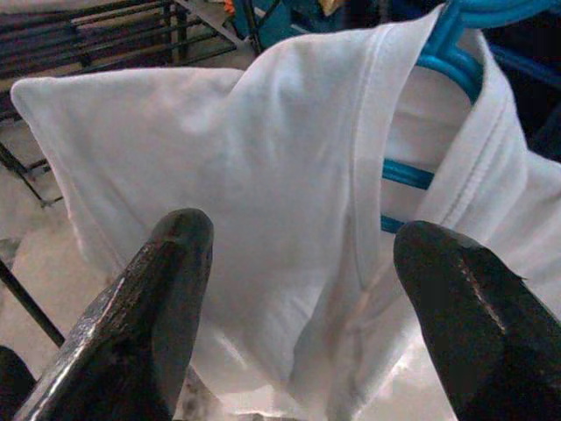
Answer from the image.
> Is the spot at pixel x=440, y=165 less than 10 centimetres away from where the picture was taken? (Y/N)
N.
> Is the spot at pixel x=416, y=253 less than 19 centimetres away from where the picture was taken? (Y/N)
Y.
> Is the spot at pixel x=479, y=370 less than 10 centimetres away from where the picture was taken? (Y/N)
Y.
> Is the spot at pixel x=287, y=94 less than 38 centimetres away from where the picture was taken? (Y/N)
Y.
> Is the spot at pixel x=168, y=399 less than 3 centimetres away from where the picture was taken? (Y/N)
N.
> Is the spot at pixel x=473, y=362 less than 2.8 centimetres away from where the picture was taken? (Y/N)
N.
